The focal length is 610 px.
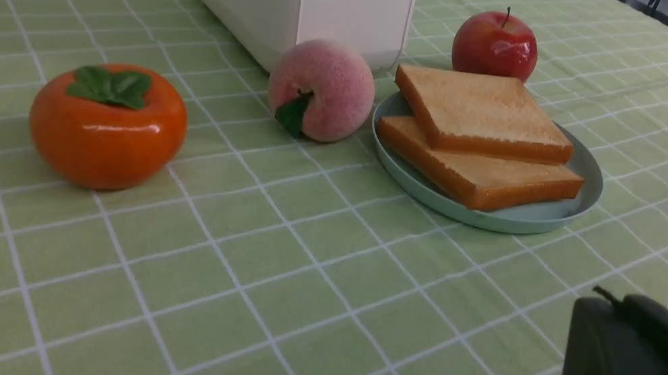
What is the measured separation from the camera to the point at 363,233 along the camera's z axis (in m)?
0.38

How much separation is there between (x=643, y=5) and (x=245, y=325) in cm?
117.2

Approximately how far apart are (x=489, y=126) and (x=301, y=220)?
0.518 feet

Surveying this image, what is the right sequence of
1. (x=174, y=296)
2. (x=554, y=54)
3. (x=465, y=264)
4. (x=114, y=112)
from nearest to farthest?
(x=174, y=296) < (x=114, y=112) < (x=465, y=264) < (x=554, y=54)

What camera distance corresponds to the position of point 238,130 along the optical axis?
0.44 metres

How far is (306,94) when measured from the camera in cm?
42.0

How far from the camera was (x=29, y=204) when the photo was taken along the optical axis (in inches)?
13.64

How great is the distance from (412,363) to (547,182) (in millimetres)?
179

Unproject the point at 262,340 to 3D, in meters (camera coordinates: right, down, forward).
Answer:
(-0.034, 0.074, 0.298)

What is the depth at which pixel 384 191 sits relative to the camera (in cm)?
41.5

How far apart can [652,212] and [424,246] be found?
206mm

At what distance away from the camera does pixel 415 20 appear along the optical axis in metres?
0.70

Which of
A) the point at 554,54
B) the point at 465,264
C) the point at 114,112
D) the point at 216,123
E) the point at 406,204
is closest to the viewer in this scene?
the point at 114,112

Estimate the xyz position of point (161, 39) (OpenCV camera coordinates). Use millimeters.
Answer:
(-147, -127, 534)

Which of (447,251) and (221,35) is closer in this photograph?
(447,251)

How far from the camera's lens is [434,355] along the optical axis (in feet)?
1.01

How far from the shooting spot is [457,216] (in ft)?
1.28

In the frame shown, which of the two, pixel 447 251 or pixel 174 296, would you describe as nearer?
pixel 174 296

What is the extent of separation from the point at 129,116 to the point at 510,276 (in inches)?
9.41

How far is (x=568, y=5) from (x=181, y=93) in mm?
639

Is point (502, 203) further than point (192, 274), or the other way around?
point (502, 203)

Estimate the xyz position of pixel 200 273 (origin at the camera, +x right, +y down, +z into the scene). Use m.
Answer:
(-0.070, 0.045, 0.327)

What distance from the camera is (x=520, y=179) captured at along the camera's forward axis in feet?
1.32
